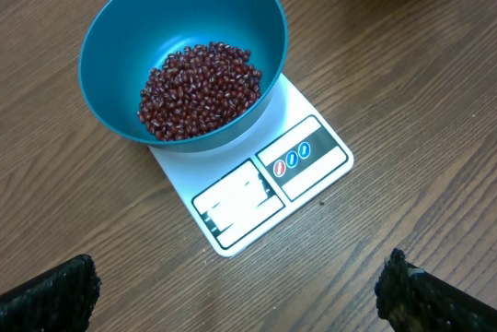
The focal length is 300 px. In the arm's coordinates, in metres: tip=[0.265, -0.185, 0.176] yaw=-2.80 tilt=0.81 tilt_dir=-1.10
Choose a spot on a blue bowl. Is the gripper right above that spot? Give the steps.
Blue bowl: at (142, 29)
Spot straight below the gripper: (269, 275)
Offset right in the picture ≈ -0.112 m
Offset up in the picture ≈ 0.217 m
Picture right, in the arm's axes = (cos(yaw), sin(yaw)) = (cos(-2.80), sin(-2.80)) = (-0.942, -0.335)
Picture up, in the arm's axes = (-sin(yaw), cos(yaw)) = (0.335, -0.942)
Move = offset right × picture right + offset up × picture up = -0.112 × (-0.942, -0.335) + 0.217 × (0.335, -0.942) = (0.178, -0.167) m
Target = tip + move = (0.265, -0.185) + (0.178, -0.167) = (0.443, -0.352) m
Length of the move = √(0.178² + (-0.167)²) = 0.244 m
Lined up (within 0.02 m)? 0.244 ≥ 0.02, so no
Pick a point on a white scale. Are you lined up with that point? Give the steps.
White scale: at (244, 183)
Spot straight below the gripper: (269, 275)
Offset right in the picture ≈ -0.021 m
Offset up in the picture ≈ 0.079 m
Picture right, in the arm's axes = (cos(yaw), sin(yaw)) = (cos(-2.80), sin(-2.80)) = (-0.942, -0.335)
Picture up, in the arm's axes = (-sin(yaw), cos(yaw)) = (0.335, -0.942)
Move = offset right × picture right + offset up × picture up = -0.021 × (-0.942, -0.335) + 0.079 × (0.335, -0.942) = (0.046, -0.067) m
Target = tip + move = (0.265, -0.185) + (0.046, -0.067) = (0.311, -0.252) m
Length of the move = √(0.046² + (-0.067)²) = 0.081 m
Lined up (within 0.02 m)? 0.081 ≥ 0.02, so no
